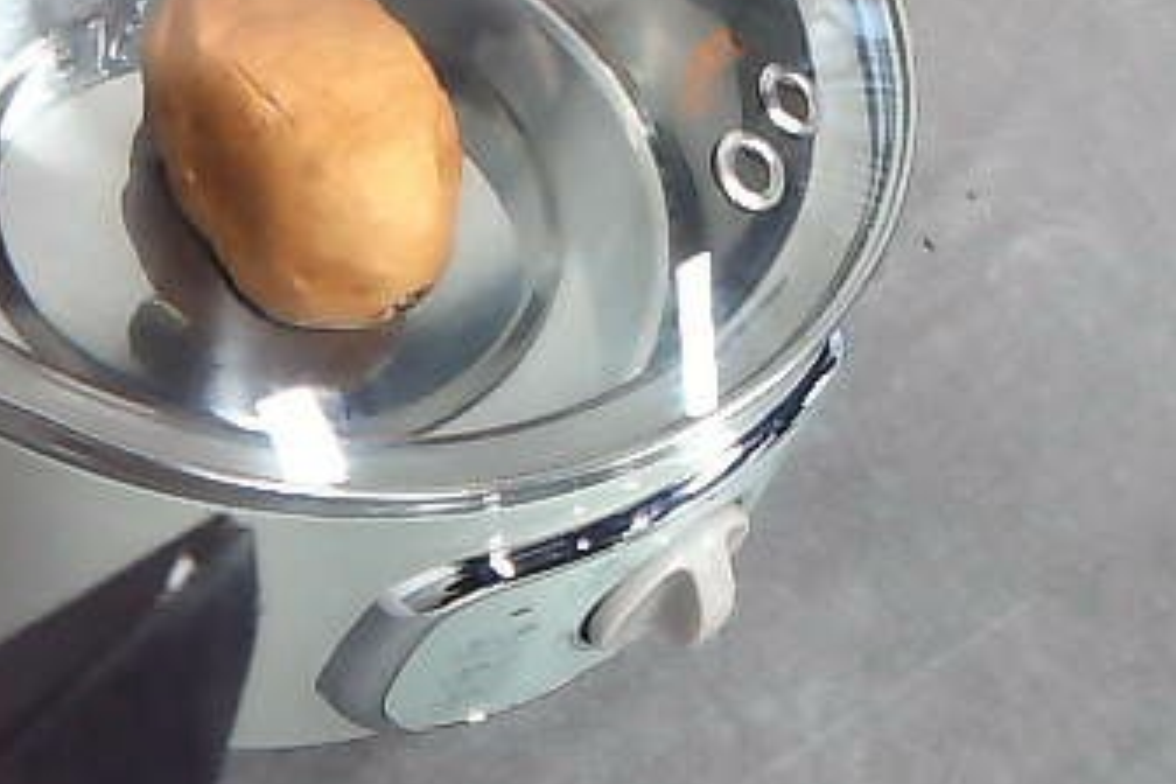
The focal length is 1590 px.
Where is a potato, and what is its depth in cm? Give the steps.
Position in the image: (295, 106)
Opposite edges: (184, 208), (417, 53)
Apparent span = √((417 − 184)² + (208 − 53)²) = 280 px
Real span ≈ 6.1 cm
Distance = focal length × real span / apparent span = 1590 × 6.1 / 280 = 34.6 cm
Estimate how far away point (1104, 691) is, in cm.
44.9
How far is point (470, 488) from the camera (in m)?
0.259
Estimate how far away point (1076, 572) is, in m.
0.468
